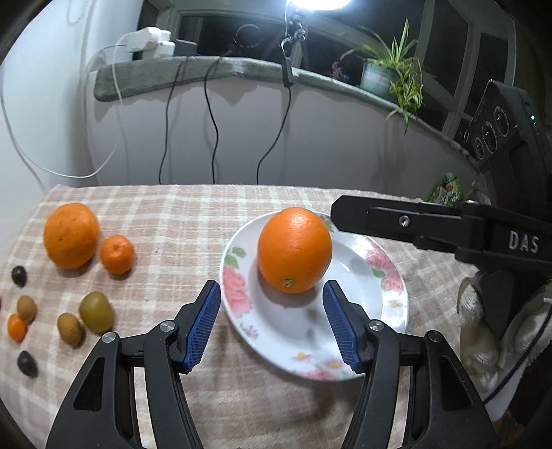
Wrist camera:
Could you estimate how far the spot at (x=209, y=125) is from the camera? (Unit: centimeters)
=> 39 cm
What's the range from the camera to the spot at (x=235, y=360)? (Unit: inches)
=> 5 in
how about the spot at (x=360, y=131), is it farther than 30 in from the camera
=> nope
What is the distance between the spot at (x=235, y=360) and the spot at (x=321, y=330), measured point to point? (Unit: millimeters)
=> 77 mm
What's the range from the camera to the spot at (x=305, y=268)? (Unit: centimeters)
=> 15 cm
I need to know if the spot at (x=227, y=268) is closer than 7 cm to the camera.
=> nope
